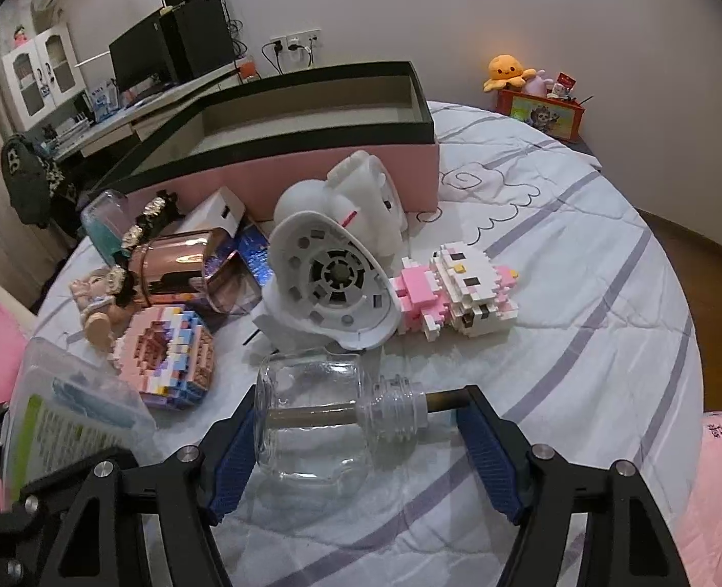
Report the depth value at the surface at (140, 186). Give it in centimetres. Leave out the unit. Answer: 17.9
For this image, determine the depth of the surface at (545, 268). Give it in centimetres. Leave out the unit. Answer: 14.8
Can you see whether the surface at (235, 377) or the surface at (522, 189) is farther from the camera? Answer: surface at (522, 189)
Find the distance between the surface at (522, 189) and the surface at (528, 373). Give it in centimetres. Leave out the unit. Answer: 14.0
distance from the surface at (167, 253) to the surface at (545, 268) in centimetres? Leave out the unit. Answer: 19.3
